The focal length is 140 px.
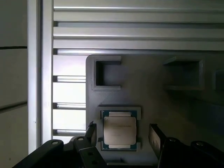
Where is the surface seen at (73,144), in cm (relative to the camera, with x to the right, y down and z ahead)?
(-2.9, 4.4, 10.4)

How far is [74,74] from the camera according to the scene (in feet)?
0.66

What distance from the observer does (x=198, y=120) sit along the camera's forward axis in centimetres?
18.7

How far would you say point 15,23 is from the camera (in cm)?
102.8

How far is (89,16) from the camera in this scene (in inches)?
7.76

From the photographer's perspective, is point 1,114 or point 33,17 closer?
point 33,17

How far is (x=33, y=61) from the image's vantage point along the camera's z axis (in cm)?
19.9

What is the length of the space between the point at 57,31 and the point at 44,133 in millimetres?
151

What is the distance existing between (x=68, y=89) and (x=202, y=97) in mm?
190

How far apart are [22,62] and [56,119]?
104.6 cm

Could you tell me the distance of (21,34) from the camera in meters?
1.03

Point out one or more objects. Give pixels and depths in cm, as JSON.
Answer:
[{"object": "cpu", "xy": [119, 130], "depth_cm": 17.9}]

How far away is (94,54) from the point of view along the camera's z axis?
200mm

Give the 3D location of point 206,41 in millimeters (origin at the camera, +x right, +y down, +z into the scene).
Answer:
(135, -64, 195)

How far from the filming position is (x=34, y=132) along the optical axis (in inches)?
7.97

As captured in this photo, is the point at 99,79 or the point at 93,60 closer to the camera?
the point at 93,60

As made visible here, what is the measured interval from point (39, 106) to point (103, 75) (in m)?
0.11

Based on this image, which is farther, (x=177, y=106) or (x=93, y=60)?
(x=177, y=106)
